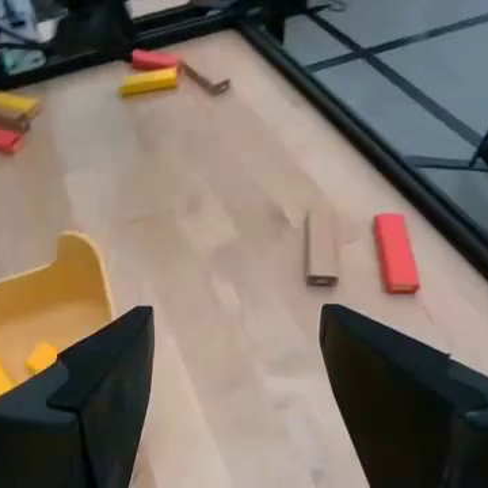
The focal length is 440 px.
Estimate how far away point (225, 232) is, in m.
0.41
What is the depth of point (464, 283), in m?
0.35
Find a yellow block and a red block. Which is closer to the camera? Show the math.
Yellow block: pixel (153, 80), depth ≈ 55.6 cm
Red block: pixel (392, 235), depth ≈ 36.9 cm
Depths: 36.9 < 55.6
Answer: red block
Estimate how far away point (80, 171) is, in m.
0.48
